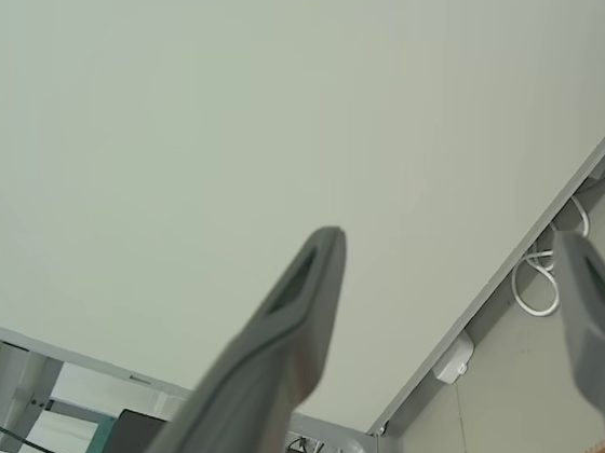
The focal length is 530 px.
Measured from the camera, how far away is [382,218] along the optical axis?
80.0 cm

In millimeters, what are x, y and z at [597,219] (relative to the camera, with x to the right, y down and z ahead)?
(457, -11, 749)

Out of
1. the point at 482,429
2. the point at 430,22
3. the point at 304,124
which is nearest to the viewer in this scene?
the point at 430,22

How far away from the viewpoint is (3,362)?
113.9cm

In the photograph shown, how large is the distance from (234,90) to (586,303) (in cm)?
68.7

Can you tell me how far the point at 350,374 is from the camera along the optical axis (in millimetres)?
972

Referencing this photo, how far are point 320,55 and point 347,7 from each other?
0.07m

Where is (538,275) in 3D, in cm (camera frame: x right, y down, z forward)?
(39.4, 8.6, 83.9)

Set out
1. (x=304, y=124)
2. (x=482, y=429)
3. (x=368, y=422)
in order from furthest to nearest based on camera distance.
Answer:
(x=368, y=422) > (x=482, y=429) > (x=304, y=124)

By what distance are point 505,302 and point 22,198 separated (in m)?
0.75

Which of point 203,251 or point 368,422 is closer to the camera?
point 203,251

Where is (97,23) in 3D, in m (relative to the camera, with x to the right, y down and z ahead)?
(-0.235, -0.241, 0.699)

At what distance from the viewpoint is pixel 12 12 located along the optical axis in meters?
0.70

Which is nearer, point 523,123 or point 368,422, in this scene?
point 523,123

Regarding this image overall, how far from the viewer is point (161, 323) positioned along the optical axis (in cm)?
93.3

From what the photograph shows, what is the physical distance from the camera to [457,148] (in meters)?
0.73

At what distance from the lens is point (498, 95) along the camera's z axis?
684 mm

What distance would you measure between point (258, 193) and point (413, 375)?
44.6 centimetres

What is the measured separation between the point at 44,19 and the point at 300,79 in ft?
0.97

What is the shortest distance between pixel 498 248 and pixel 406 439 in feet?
1.53

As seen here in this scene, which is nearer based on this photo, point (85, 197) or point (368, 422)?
point (85, 197)

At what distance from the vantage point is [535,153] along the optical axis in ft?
2.36

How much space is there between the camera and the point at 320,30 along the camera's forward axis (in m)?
0.67
